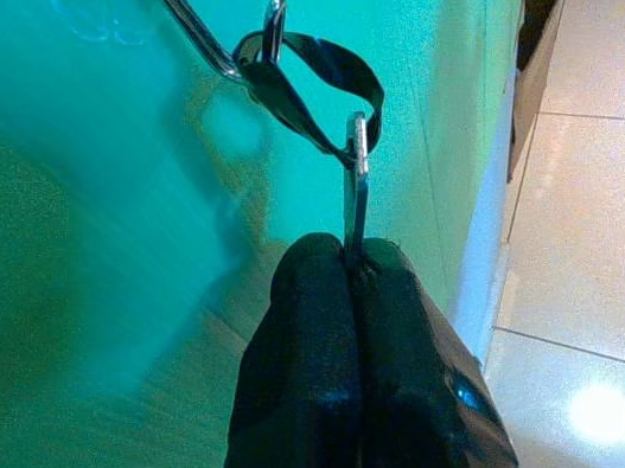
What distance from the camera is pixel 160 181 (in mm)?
80

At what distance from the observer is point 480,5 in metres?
0.275

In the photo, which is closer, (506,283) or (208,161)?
(208,161)

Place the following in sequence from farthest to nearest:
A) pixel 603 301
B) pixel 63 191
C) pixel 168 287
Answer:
pixel 603 301 > pixel 168 287 > pixel 63 191

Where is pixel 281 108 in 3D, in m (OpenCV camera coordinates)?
(-0.006, -0.023, 0.086)

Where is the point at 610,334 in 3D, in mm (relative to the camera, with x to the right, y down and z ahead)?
(518, 175, 857)

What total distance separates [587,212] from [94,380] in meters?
1.046

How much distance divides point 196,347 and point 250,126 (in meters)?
0.046

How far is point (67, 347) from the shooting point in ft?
0.238

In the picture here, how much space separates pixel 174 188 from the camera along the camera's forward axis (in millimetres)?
83

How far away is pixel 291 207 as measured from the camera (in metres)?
0.118

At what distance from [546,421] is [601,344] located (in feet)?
0.553

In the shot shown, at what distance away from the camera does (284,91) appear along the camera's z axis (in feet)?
0.271

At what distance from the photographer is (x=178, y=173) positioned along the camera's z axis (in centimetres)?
8.3

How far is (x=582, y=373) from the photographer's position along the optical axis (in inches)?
32.95

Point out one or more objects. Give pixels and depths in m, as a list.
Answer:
- metal hook (173, 7): 0.071 m
- keys (355, 178): 0.086 m

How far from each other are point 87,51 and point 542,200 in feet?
3.420

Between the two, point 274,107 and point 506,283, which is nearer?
point 274,107
